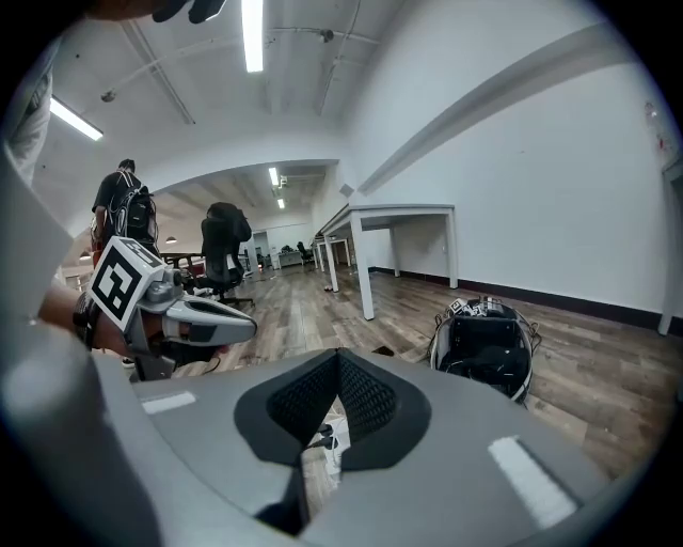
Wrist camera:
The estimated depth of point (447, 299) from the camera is 4 feet.
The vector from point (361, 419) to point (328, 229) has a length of 5 feet.
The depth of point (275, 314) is 5 feet.
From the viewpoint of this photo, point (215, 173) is 7 feet away.
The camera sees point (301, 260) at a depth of 19 feet.
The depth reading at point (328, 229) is 5 feet.
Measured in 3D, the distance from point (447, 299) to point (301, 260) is 17 feet.
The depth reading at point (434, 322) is 3 feet.
